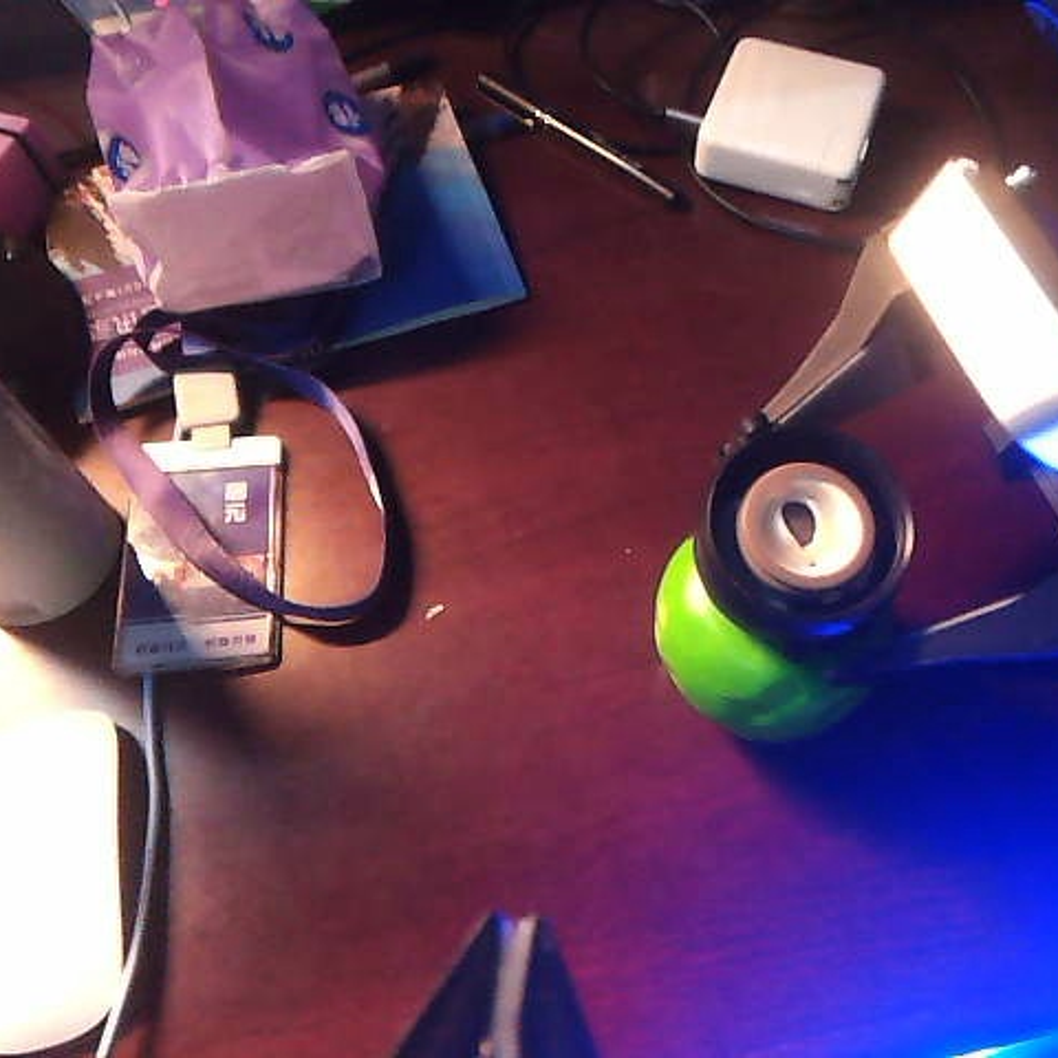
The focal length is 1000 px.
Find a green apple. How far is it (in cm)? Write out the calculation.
Location: (737, 660)
Opposite edges: (658, 592), (814, 732)
Span in the image = sqrt((814 - 658)**2 + (732 - 592)**2) = 210 px
True span ~ 6.9 cm
Depth = focal length * true span / span in the image = 1000 * 6.9 / 210 = 32.9 cm
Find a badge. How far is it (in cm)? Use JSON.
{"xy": [197, 571], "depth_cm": 40.5}
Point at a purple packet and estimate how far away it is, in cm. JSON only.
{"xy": [230, 144], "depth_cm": 39.3}
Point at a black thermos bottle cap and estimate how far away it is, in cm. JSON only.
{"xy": [810, 530], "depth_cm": 29.7}
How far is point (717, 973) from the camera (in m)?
0.34
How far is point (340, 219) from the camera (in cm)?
42.2
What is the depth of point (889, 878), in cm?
35.0
